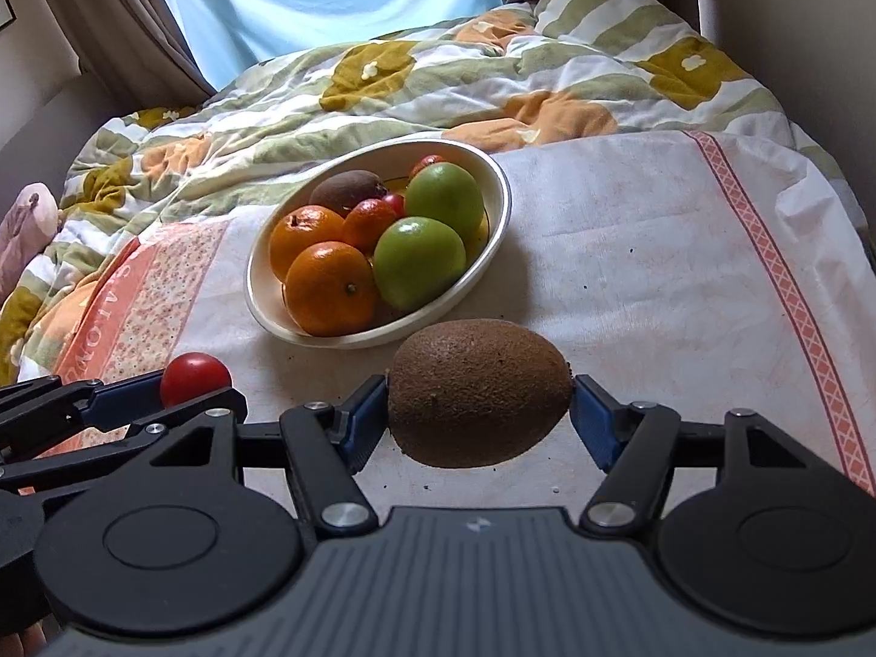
When the brown kiwi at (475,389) is pulled away from the red cherry tomato at (192,375), which side of the brown kiwi goes last, right or left? Answer: left
Going straight to the brown kiwi from the red cherry tomato at (192,375), does the wrist move toward the image's right or left side? Answer: right
